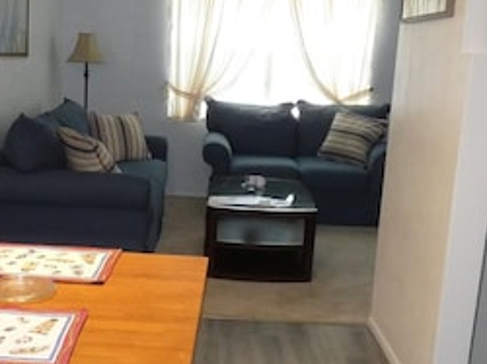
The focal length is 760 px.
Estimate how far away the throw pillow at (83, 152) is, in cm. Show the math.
Opposite edges: (60, 141), (116, 162)
Actual size ≈ 37.2 cm
Apparent size = √((116 − 60)² + (162 − 141)²) = 60 px
Depth = focal length × actual size ÷ apparent size = 760 × 37.2 ÷ 60 = 471.2 cm
